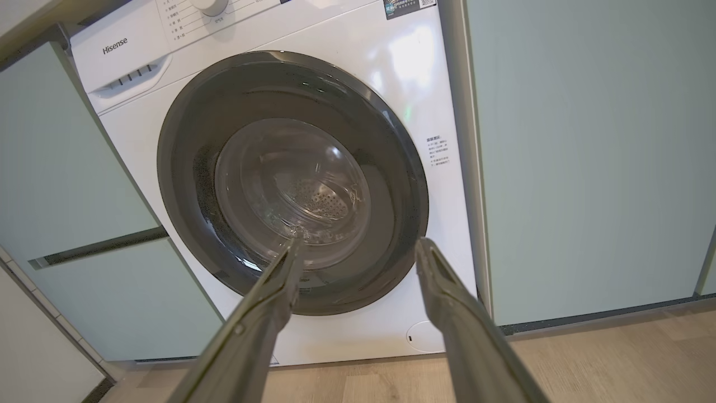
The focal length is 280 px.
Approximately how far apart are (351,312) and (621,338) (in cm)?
60.6

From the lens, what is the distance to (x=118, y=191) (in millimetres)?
555

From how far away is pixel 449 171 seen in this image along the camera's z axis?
46.7 cm

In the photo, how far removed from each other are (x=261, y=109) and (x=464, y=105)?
0.32m

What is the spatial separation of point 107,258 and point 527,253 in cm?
94.4

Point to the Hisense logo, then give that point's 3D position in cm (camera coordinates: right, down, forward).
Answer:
(114,46), at (-39.8, -25.5, 43.9)

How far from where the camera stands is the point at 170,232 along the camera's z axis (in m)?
0.58

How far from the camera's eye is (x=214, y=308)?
680mm

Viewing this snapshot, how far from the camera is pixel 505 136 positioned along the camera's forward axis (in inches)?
17.67

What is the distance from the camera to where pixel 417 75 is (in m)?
0.41

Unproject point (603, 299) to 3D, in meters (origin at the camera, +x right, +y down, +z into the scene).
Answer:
(0.526, 0.211, 0.561)

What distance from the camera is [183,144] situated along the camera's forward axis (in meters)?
0.47

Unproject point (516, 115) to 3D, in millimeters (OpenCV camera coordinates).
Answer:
(257, -135, 435)

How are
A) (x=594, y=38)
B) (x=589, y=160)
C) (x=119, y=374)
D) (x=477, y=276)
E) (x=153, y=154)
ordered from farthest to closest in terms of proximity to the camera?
(x=119, y=374)
(x=477, y=276)
(x=153, y=154)
(x=589, y=160)
(x=594, y=38)

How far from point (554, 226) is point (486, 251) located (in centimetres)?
12.9

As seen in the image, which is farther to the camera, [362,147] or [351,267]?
[351,267]

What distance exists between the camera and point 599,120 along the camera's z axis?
427 millimetres

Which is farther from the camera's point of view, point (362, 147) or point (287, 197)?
point (287, 197)
